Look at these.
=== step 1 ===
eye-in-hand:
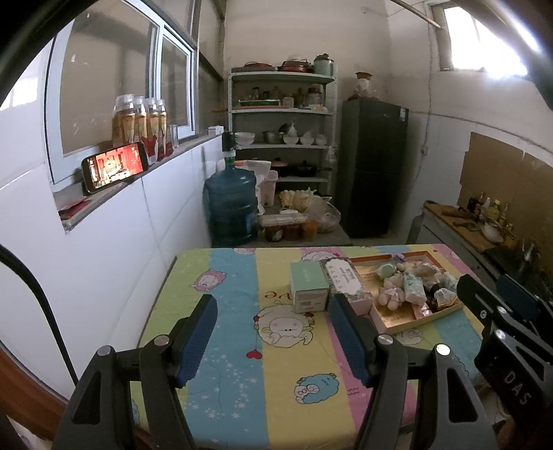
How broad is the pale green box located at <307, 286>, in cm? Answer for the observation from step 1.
About 7.3 centimeters.
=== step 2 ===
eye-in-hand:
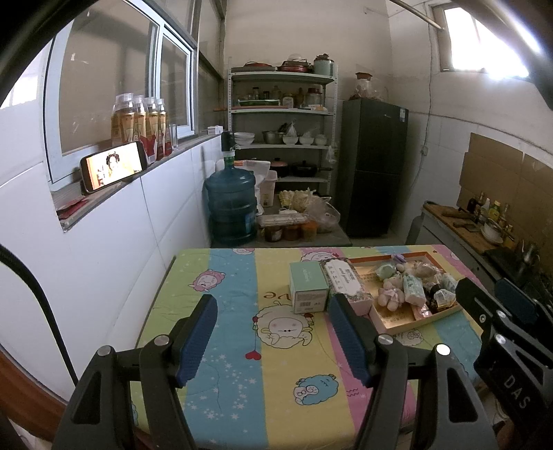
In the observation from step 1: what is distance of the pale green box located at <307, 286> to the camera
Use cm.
The pale green box located at <307, 286> sits about 38.8 centimeters away.
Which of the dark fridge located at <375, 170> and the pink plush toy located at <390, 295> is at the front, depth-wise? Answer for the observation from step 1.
Pretty sure it's the pink plush toy.
